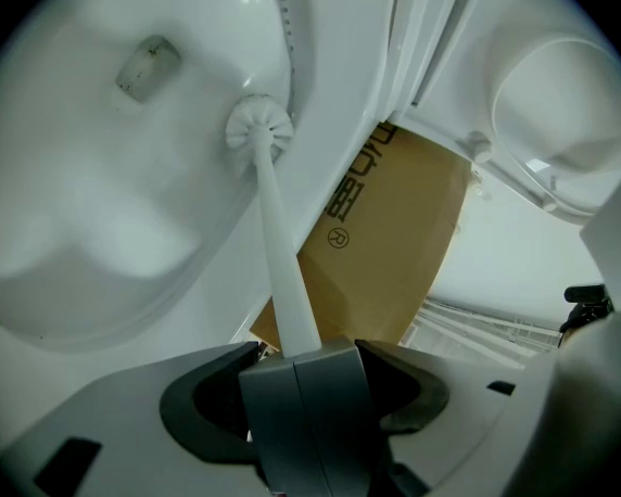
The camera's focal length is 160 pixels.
(1) At what distance from the camera does point (286, 258) appear? Reply in plain English.
Solution: Point (286, 258) sits 11.0 cm from the camera.
(2) Compute the depth of point (378, 127) in camera coordinates. Reply in plain English.
Solution: The distance from the camera to point (378, 127) comes out to 28.2 cm.
(3) Taking point (263, 274) as the reference, how far behind it is point (370, 136) in depth? Reply in plain English.
Solution: Behind point (263, 274), at a greater camera distance, sits point (370, 136), by 9.2 cm.
(4) Which is closer: the brush handle at (282, 285), point (219, 321)? Reply in plain English.
Solution: From the camera's viewpoint, the closer of the brush handle at (282, 285) and point (219, 321) is the brush handle at (282, 285).
(5) 11 cm — is point (428, 219) closer than that to the camera?
Solution: No.
(6) I need the actual distance from the brush handle at (282, 285) to point (370, 136), not the on-screen one. Reply in plain English.
Solution: Between the brush handle at (282, 285) and point (370, 136), the distance is 33.0 cm.
(7) What distance is point (402, 272) from the camera at? Reply in plain English.
Solution: The picture puts point (402, 272) at a depth of 25.9 cm.
